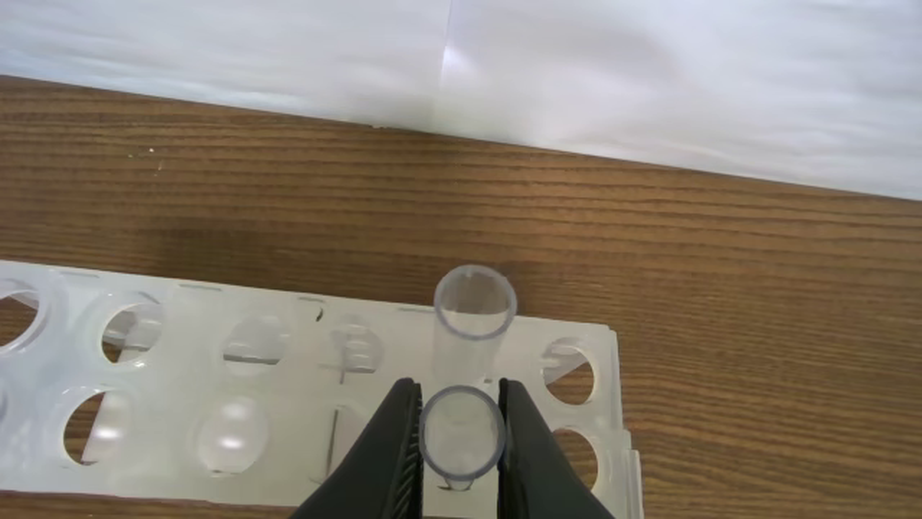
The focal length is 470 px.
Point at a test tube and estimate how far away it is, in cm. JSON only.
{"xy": [476, 303], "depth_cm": 10.8}
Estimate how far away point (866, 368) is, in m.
0.252
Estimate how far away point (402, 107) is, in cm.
26.4
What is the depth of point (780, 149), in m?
0.277
